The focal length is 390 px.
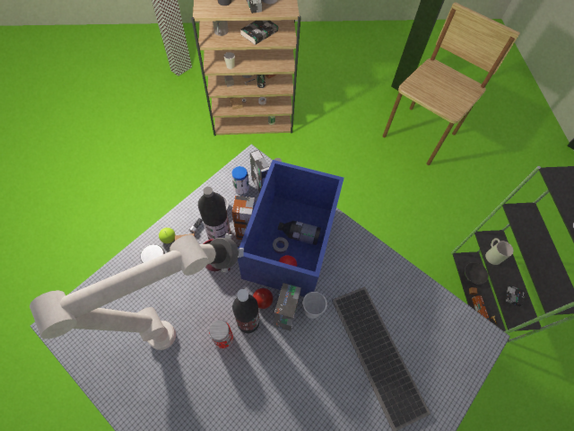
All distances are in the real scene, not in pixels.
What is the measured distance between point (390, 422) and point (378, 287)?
425 millimetres

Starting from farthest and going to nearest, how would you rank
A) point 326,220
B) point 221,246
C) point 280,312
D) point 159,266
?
1. point 326,220
2. point 280,312
3. point 221,246
4. point 159,266

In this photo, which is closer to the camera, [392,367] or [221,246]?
[221,246]

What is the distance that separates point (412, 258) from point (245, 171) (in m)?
1.397

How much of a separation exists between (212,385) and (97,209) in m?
1.727

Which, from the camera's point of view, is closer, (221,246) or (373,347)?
(221,246)

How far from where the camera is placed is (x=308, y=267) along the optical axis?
1.409m

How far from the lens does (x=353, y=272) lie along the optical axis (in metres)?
1.408

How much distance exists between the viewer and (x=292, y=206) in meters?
1.530

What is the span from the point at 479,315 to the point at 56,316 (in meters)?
1.276

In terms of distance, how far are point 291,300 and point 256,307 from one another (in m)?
0.110

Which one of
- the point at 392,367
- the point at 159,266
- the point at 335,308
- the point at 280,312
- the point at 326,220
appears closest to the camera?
the point at 159,266

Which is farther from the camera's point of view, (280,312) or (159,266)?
(280,312)

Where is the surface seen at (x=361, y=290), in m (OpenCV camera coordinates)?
(0.263, 0.263, 1.358)

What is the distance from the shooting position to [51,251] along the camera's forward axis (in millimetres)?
2348

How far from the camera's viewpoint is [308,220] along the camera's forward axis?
150.3 cm

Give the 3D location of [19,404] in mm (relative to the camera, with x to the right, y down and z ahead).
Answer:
(-1346, 949, 1944)

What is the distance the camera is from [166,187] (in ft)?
8.541

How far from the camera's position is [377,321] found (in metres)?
1.306

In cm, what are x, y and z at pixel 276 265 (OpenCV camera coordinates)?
(-3.1, 15.1, 117.6)

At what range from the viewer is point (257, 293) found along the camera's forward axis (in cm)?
129.6

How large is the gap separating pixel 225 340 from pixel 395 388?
552mm

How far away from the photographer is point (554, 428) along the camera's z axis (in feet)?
6.485
